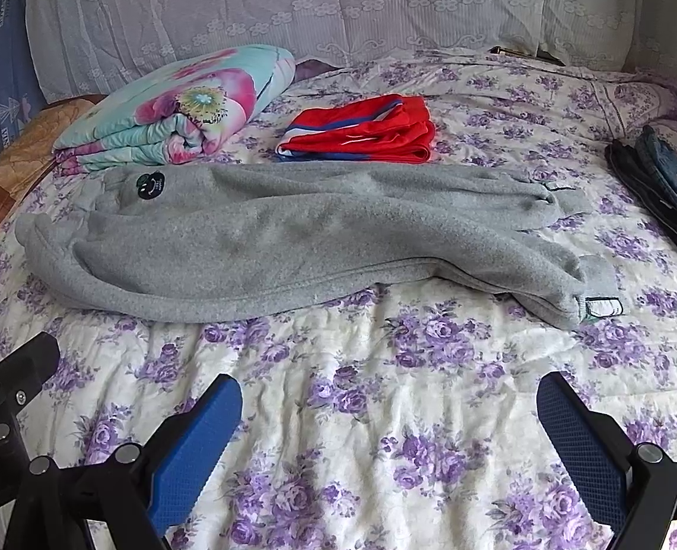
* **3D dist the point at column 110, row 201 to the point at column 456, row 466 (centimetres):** 49
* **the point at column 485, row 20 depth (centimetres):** 61
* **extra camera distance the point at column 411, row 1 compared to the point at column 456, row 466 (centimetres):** 44
